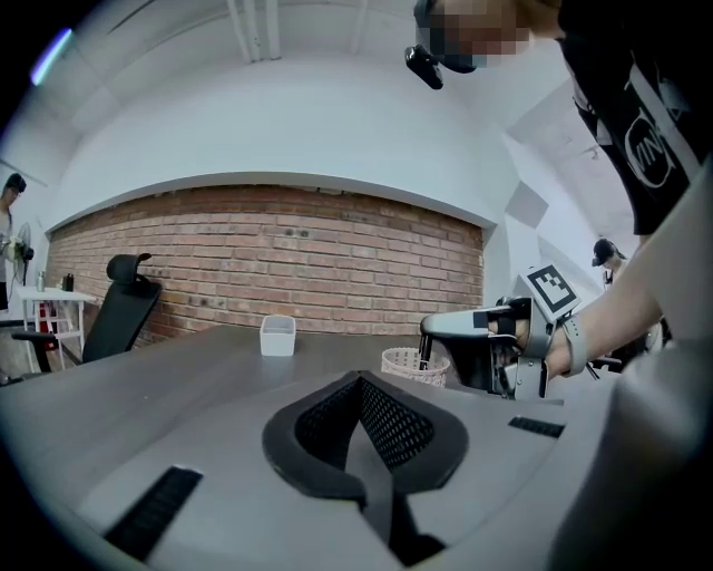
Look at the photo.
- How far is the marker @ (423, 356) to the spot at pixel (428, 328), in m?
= 0.037
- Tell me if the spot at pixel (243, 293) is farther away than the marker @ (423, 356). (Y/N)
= Y
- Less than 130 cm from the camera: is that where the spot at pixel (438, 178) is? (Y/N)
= Y
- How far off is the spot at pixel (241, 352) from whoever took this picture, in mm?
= 388
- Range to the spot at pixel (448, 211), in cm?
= 81.4
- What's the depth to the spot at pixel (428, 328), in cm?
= 19.2
